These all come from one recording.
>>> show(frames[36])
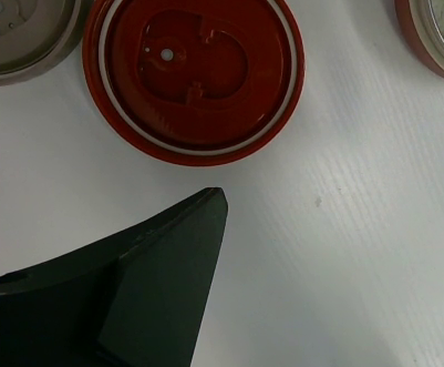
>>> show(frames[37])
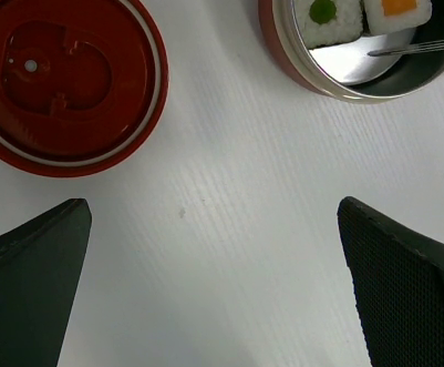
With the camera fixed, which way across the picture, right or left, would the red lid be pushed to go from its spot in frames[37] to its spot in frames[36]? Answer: Right.
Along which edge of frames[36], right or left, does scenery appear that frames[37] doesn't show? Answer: Left.
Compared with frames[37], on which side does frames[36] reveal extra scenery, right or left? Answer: Left.
